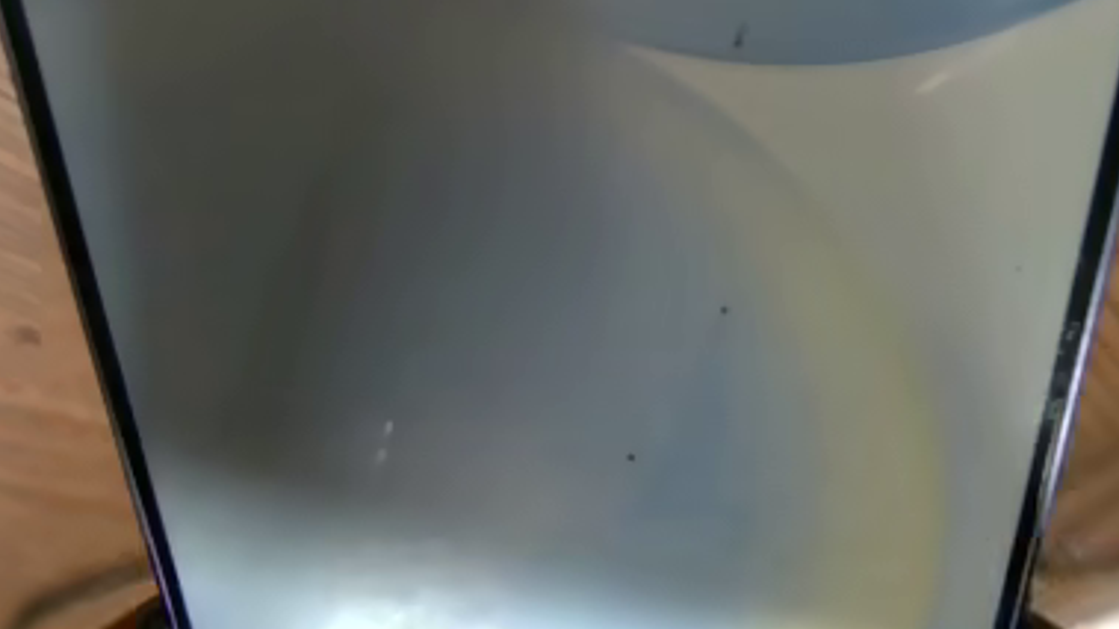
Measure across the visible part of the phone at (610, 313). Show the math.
Physical span: about 7.2 cm
Opposite edges: (84, 313), (1093, 313)
Span in the image = 1093 - 84 = 1009 px
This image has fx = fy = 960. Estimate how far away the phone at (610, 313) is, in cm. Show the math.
Distance = focal length * physical span / span in the image = 960 * 7.2 / 1009 = 6.9 cm
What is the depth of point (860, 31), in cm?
6.0
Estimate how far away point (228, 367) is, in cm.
7.1
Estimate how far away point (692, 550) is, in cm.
7.7
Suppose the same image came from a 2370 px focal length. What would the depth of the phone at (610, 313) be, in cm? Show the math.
Distance = focal length * physical span / span in the image = 2370 * 7.2 / 1009 = 16.9 cm
